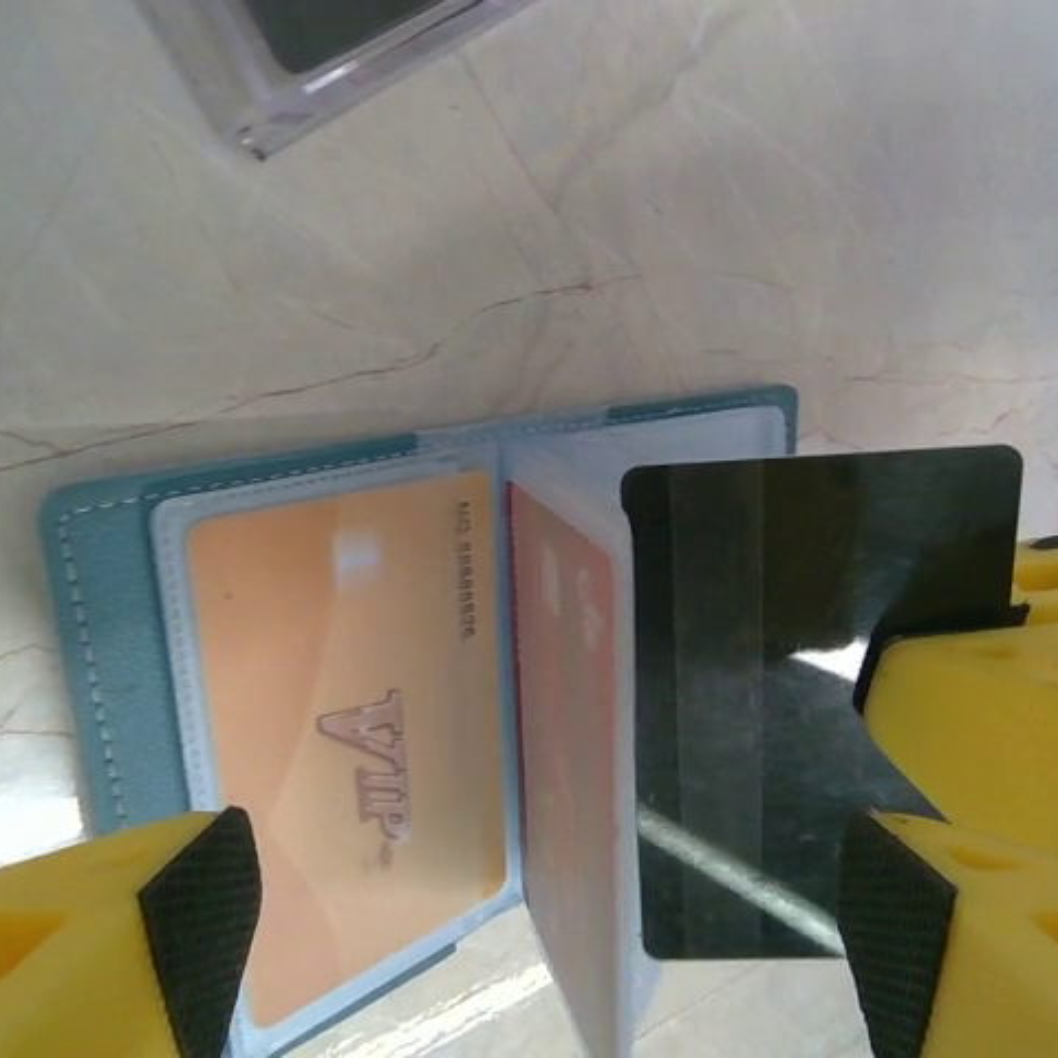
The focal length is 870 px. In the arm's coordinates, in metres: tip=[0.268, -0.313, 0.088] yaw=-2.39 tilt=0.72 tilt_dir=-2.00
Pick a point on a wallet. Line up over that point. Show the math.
Wallet: pixel (364, 644)
Spot straight below the gripper: (313, 697)
Error right in the picture ~ 0.010 m
Error up in the picture ~ 0.007 m
Picture right, in the arm's axes = (cos(yaw), sin(yaw)) = (cos(-2.39), sin(-2.39)) = (-0.731, -0.683)
Picture up, in the arm's axes = (-sin(yaw), cos(yaw)) = (0.683, -0.731)
Move = error right * picture right + error up * picture up = 0.010 * (-0.731, -0.683) + 0.007 * (0.683, -0.731) = (-0.003, -0.012) m
Goal = tip + move = (0.268, -0.313) + (-0.003, -0.012) = (0.265, -0.325) m
Length of the move = sqrt((-0.003)**2 + (-0.012)**2) = 0.012 m
Already lined up (within 0.02 m)? 0.012 < 0.02, so yes
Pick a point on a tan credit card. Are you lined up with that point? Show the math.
Tan credit card: pixel (344, 607)
Spot straight below the gripper: (313, 697)
Error right in the picture ~ 0.007 m
Error up in the picture ~ 0.014 m
Picture right, in the arm's axes = (cos(yaw), sin(yaw)) = (cos(-2.39), sin(-2.39)) = (-0.731, -0.683)
Picture up, in the arm's axes = (-sin(yaw), cos(yaw)) = (0.683, -0.731)
Move = error right * picture right + error up * picture up = 0.007 * (-0.731, -0.683) + 0.014 * (0.683, -0.731) = (0.004, -0.015) m
Goal = tip + move = (0.268, -0.313) + (0.004, -0.015) = (0.272, -0.328) m
Length of the move = sqrt(0.004**2 + (-0.015)**2) = 0.016 m
Lined up (within 0.02 m)? 0.016 < 0.02, so yes
